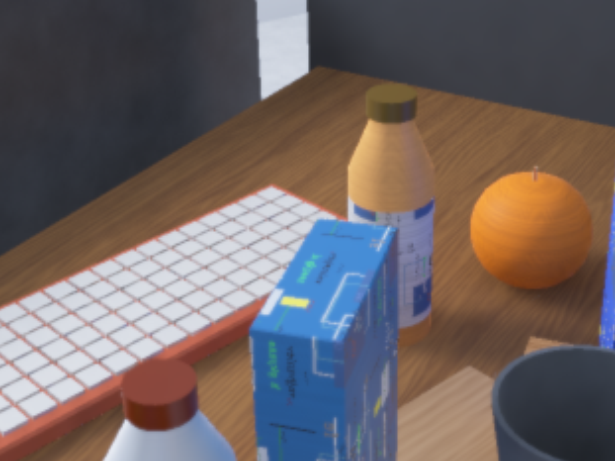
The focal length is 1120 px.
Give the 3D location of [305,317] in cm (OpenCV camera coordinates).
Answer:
(-0.1, 3.4, 43.7)

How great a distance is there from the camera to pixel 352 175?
0.673 m

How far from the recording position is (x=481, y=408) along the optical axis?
2.157ft

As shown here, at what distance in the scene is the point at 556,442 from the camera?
0.566 meters

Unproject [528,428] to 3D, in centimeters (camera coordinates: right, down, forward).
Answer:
(10.9, 9.7, 55.6)

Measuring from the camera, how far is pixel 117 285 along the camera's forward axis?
2.486ft

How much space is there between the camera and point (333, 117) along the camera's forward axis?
1.031 metres

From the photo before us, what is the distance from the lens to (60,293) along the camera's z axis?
0.751 m

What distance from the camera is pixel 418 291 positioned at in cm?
70.0

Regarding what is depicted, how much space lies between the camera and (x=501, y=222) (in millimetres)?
733

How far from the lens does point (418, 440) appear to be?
63.5 centimetres
